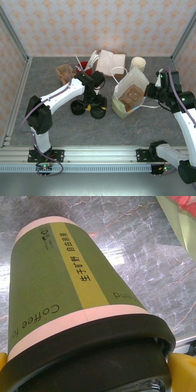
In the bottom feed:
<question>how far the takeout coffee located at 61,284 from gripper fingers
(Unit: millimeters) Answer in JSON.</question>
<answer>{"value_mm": 39}</answer>
